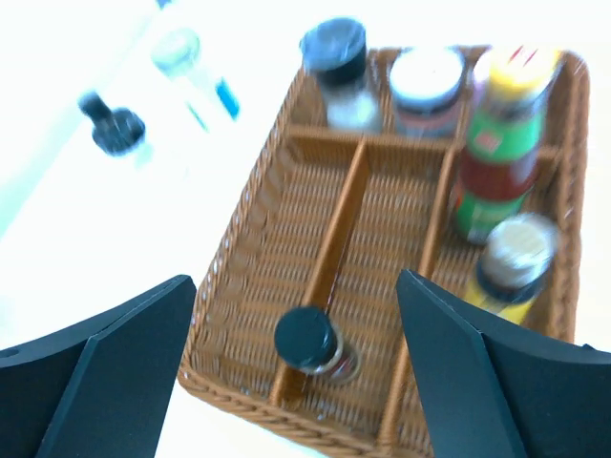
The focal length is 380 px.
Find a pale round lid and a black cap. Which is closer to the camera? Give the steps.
Pale round lid: pixel (425, 78), depth ≈ 32.7 cm
Black cap: pixel (304, 336), depth ≈ 24.8 cm
Depths: 24.8 < 32.7
Closer: black cap
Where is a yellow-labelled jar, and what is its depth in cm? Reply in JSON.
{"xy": [506, 283], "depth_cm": 20.3}
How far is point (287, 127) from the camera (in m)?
0.42
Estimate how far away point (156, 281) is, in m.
0.45
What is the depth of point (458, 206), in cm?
30.8
